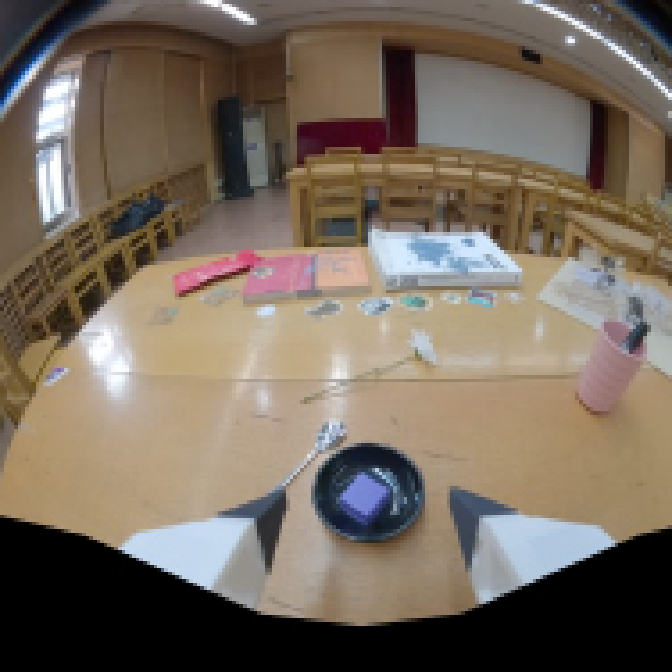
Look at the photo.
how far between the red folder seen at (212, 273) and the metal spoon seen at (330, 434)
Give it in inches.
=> 18.9 in
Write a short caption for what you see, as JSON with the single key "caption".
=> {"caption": "A purple block in a dark bowl on a wooden table, with a spoon, a flower and books nearby"}
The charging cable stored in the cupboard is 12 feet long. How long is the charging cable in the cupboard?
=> 12 feet
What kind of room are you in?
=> It looks like a meeting room or lecture hall with rows of wooden chairs.
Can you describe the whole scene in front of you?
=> A wooden table holds a dark bowl with a purple block in it, an ornate spoon, a white flower on a stem, and a pink cup with something dark in it. Books and a row of small stickers or cut-outs lie farther back, with a sheet of paper to the right. Beyond the table is a room with many wooden chairs, more tables and a large white screen.
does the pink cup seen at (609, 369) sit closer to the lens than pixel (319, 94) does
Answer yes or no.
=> Yes
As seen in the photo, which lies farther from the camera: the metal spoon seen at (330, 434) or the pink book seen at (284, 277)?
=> The pink book
